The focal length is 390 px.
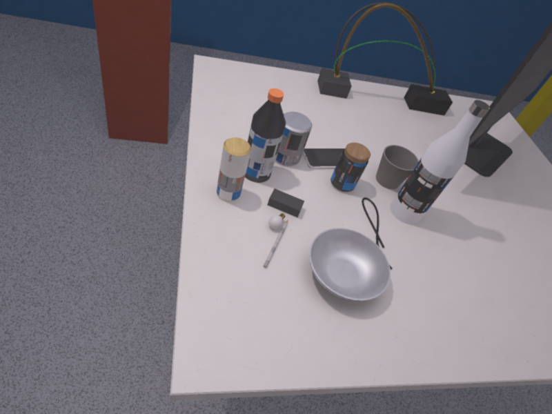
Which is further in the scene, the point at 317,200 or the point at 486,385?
the point at 317,200

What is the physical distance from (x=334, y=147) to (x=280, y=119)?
0.295 meters

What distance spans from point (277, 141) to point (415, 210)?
344 millimetres

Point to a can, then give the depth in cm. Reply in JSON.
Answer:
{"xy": [232, 168], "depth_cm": 75.0}

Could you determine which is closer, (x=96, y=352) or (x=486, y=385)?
(x=486, y=385)

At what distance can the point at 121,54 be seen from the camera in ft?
5.824

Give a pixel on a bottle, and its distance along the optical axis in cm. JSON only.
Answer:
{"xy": [437, 168], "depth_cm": 77.8}

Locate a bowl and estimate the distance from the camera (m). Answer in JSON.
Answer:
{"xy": [349, 264], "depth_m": 0.777}

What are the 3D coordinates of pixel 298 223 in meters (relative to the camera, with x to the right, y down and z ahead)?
(0.047, 0.034, 0.825)

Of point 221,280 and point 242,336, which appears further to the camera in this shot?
point 221,280

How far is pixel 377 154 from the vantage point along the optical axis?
3.443ft

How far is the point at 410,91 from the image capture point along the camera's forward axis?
125.2 centimetres

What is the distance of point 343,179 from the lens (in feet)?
2.919

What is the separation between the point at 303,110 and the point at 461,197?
1.584 feet

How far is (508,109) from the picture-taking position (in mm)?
1071

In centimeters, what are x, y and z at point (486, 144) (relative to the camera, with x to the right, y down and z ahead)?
(64.1, -19.1, 119.2)

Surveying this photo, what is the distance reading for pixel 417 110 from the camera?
125.3 centimetres

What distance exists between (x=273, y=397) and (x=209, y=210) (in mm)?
949

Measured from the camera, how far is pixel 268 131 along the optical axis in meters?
0.772

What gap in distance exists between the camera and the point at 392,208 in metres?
0.909
